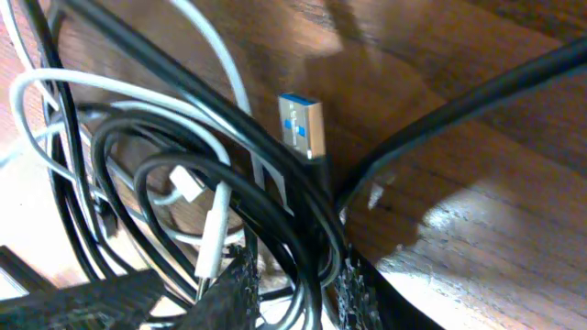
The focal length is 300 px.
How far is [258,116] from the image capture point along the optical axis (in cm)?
8.7

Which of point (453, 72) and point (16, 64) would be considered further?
point (16, 64)

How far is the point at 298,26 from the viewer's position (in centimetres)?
6.8

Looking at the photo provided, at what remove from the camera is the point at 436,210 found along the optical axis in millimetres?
73

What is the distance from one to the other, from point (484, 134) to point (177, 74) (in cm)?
7.0

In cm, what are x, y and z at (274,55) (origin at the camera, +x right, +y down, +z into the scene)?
(-0.4, -2.7, 7.5)

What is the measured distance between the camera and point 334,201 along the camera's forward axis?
0.09m

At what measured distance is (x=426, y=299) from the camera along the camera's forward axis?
0.09 m

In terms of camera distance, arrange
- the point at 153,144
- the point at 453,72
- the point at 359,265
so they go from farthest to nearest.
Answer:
1. the point at 153,144
2. the point at 359,265
3. the point at 453,72

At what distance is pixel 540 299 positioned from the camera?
2.79 inches

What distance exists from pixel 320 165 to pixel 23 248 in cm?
45.4

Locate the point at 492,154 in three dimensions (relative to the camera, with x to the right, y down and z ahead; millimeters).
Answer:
(42, -2, 61)

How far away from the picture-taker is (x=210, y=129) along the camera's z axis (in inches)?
3.79

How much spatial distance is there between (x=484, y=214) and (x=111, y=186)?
0.14 m

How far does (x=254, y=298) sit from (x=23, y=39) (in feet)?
0.50

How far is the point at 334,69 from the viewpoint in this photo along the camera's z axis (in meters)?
0.07

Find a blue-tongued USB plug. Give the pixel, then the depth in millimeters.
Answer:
(302,126), 75 millimeters

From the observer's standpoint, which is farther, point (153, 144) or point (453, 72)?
point (153, 144)
